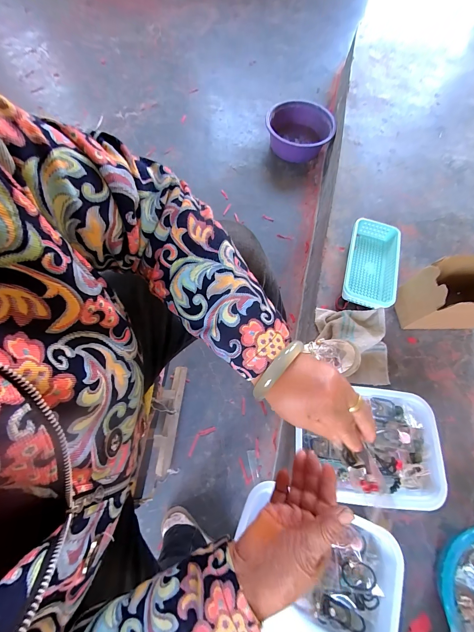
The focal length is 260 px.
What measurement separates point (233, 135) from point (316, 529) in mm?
1401

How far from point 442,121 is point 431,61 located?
0.37 metres

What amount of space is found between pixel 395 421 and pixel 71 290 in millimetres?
637

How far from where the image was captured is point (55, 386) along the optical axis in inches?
7.11

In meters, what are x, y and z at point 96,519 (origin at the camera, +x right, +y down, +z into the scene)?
(-0.112, 0.162, 0.213)

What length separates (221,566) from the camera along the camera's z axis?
9.61 inches

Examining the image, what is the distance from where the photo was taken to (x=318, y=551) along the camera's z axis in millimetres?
244

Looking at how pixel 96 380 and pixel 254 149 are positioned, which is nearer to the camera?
pixel 96 380

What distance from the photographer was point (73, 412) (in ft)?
0.65

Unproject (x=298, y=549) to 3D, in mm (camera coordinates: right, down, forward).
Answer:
(55, 208, 242)

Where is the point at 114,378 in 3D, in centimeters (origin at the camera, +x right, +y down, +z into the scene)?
(-10.9, 5.5, 23.4)

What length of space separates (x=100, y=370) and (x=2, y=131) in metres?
0.17

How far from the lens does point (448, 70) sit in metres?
1.12

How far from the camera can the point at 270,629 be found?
1.496 ft

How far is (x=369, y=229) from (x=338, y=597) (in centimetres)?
84.2

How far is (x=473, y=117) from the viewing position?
3.301 feet

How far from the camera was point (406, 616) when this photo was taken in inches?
20.12

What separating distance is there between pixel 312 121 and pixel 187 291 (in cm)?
122.8

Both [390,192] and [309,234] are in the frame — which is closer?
[390,192]

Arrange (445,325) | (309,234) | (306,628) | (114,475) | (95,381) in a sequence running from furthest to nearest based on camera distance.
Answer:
1. (309,234)
2. (445,325)
3. (306,628)
4. (114,475)
5. (95,381)

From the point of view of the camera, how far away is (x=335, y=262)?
0.76m

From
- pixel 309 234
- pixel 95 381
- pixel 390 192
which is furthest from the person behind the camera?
pixel 309 234
